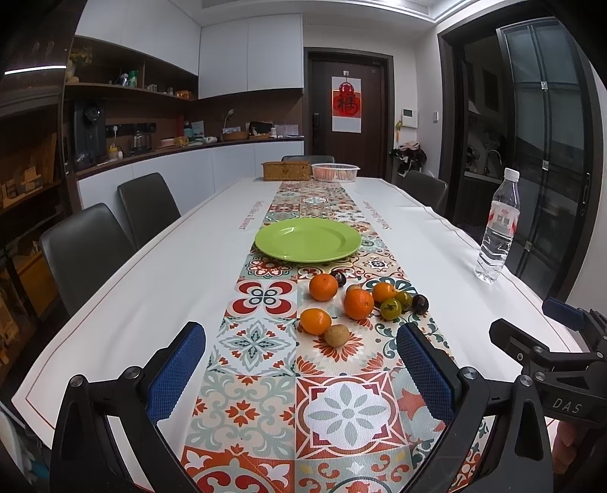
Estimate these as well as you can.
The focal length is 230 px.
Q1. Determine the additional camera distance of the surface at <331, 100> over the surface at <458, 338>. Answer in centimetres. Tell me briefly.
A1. The surface at <331, 100> is 190.5 centimetres farther back.

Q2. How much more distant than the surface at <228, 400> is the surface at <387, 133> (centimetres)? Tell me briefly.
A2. It's 199.4 centimetres farther away.

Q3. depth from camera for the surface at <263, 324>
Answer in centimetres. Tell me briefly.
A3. Close to 29.1 centimetres.

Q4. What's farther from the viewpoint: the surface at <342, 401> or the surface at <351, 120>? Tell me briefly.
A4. The farther one is the surface at <351, 120>.

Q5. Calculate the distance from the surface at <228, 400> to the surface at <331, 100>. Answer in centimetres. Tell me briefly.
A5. About 275.5 centimetres apart.

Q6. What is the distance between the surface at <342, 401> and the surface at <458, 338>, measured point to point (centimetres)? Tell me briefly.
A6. approx 18.2 centimetres

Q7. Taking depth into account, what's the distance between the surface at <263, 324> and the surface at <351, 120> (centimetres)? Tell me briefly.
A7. Around 262.1 centimetres, point to point.

